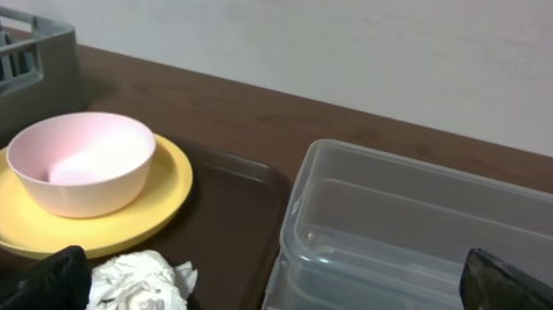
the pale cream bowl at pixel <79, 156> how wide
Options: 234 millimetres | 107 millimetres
107 millimetres
